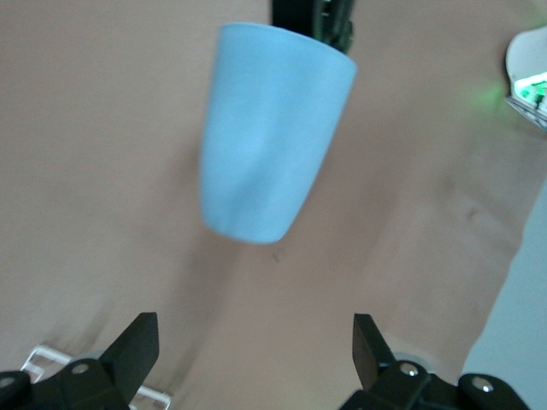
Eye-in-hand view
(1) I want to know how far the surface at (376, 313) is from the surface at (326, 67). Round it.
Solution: approx. 55 cm
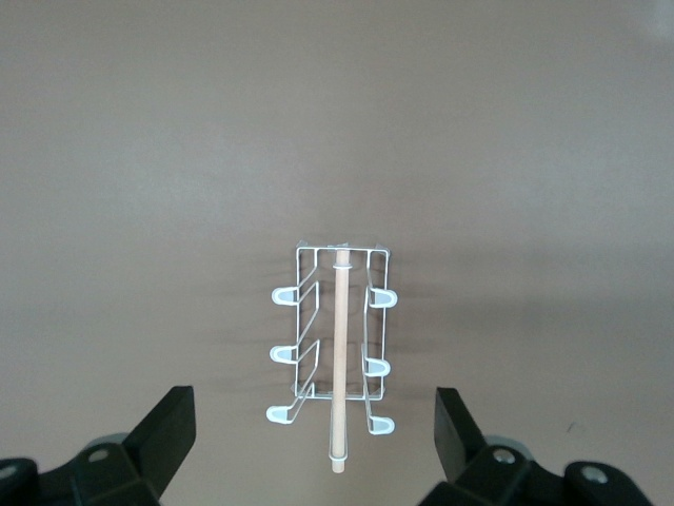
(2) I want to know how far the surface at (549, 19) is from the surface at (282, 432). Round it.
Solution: approx. 72 cm
